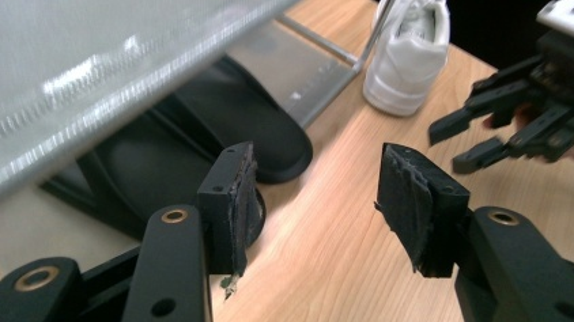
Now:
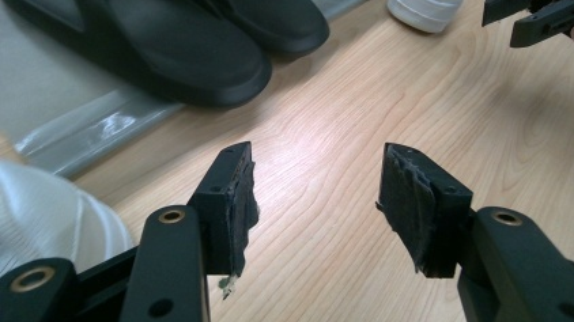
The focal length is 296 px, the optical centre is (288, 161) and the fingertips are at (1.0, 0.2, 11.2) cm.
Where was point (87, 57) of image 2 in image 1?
[101, 221]
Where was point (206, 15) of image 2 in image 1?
[199, 161]
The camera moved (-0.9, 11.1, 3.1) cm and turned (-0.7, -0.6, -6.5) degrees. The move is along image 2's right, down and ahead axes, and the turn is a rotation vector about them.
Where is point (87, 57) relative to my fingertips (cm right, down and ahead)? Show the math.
Same point in image 1: (101, 221)
Lens distortion: small
Corrected for the turn = (101, 221) rotated by (0.7, 0.6, 6.5) degrees = (100, 196)
Parallax in y = 196 - 57 = 139 px
Pixels from centre = 196 - 161 = 35 px
Depth = (focal length × move down - pixels from centre × move ahead) / parallax = (296 × 11.1 - 35 × 3.1) / 139 = (3285.6 - 108.5) / 139 = 3177.1 / 139 = 22.9 cm
Right of the camera ≈ -15.7 cm
Down from the camera ≈ -8.2 cm
From the fingertips = (right, down, depth) - fingertips = (-15.7, -8.2, 22.9) - (1.0, 0.2, 11.2) = (-16.7, -8.4, 11.7) cm
Is that point where the fingertips would close? no
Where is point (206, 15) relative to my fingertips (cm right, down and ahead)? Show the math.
Same point in image 1: (199, 161)
Lens distortion: small
Corrected for the turn = (199, 161) rotated by (0.7, 0.6, 6.5) degrees = (203, 148)
Parallax in y = 148 - 15 = 133 px
Pixels from centre = 148 - 161 = -13 px
Depth = (focal length × move down - pixels from centre × move ahead) / parallax = (296 × 11.1 - (-13) × 3.1) / 133 = (3285.6 - (-40.3)) / 133 = 3325.9 / 133 = 25.0 cm
Right of the camera ≈ -7.0 cm
Down from the camera ≈ -12.5 cm
From the fingertips = (right, down, depth) - fingertips = (-7.0, -12.5, 25.0) - (1.0, 0.2, 11.2) = (-8.0, -12.7, 13.8) cm
Is that point where the fingertips would close? no
